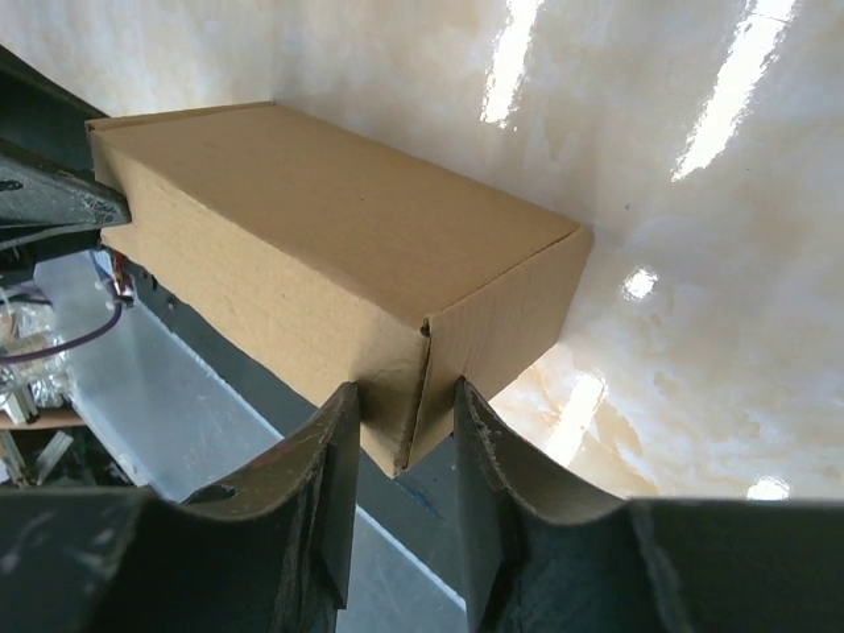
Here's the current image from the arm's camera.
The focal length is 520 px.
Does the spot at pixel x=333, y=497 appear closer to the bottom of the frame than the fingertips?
Yes.
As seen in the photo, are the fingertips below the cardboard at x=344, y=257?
Yes.
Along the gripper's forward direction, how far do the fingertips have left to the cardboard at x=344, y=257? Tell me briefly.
Roughly 1.0 in.
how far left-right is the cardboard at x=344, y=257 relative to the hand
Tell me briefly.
Approximately 0.7 in left.
